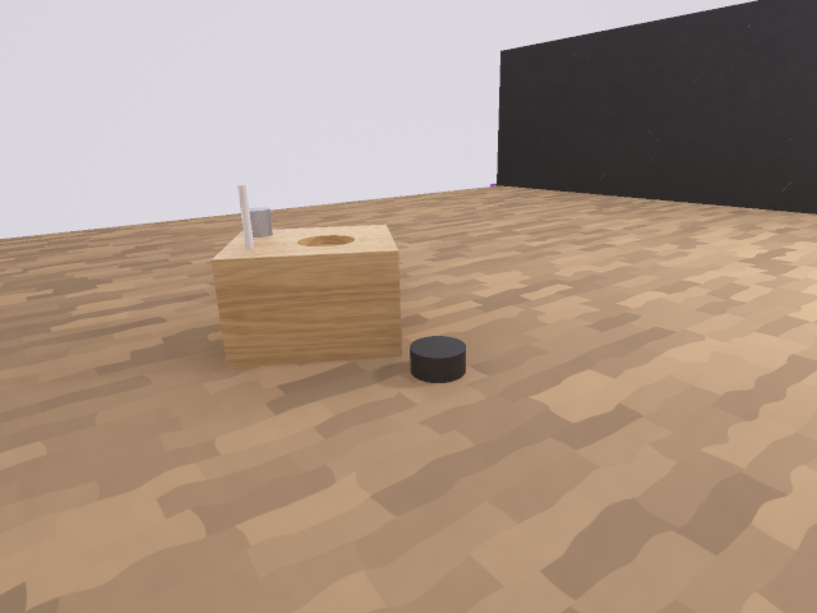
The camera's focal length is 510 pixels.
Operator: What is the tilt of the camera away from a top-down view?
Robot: 71°
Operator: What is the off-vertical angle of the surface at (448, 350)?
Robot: 89°
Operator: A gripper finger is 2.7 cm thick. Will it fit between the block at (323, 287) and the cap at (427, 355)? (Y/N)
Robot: N
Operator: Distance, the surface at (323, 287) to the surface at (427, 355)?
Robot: 8.6 cm
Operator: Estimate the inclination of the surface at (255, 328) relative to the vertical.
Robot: 0°
